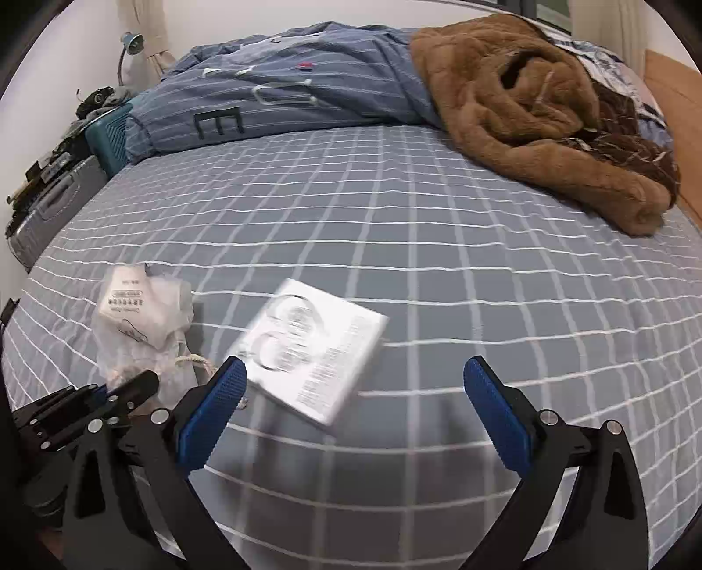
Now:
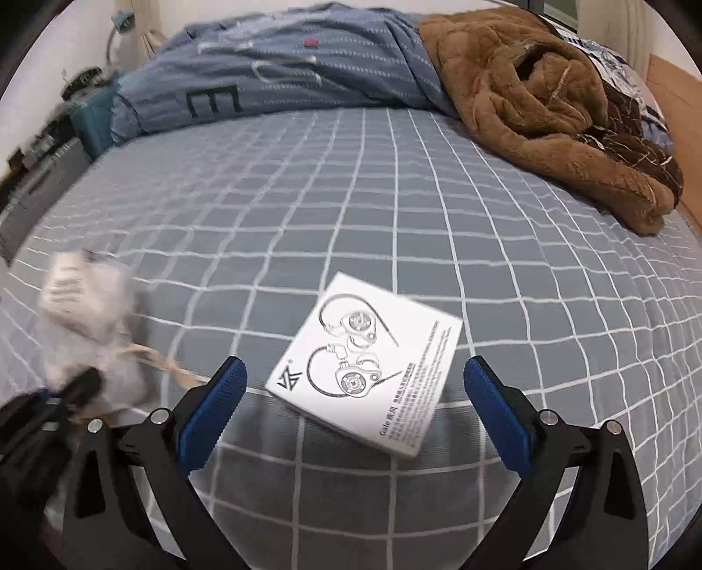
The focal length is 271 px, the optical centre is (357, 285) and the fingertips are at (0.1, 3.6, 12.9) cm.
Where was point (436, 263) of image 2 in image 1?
[397, 270]
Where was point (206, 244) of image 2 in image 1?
[204, 256]
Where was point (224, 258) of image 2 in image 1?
[217, 269]
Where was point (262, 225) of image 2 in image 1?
[251, 240]
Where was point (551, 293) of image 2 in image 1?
[511, 297]
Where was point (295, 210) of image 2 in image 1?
[280, 226]
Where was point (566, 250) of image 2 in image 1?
[537, 254]
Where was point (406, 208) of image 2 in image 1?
[378, 220]
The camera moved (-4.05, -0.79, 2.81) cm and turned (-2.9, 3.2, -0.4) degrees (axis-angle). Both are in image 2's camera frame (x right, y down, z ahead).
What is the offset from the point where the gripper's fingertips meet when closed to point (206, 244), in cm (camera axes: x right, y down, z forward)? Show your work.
Same point in image 1: (204, 256)
Lens distortion: too large to triangulate
Estimated depth ≈ 22.2 cm
Right of the camera ≈ -14.1 cm
Down from the camera ≈ -3.9 cm
Offset = (right, down, depth) − fingertips = (-14.1, -3.9, 22.2) − (0.1, 3.6, 12.9) = (-14.2, -7.5, 9.3) cm
Would the fingertips close on that exact spot? no
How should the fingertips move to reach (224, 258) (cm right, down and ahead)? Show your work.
Same point in image 1: (217, 269)
Lens distortion: too large to triangulate
Estimated depth ≈ 21.0 cm
Right of the camera ≈ -11.3 cm
Down from the camera ≈ -2.3 cm
Offset = (right, down, depth) − fingertips = (-11.3, -2.3, 21.0) − (0.1, 3.6, 12.9) = (-11.4, -5.9, 8.1) cm
Would the fingertips close on that exact spot? no
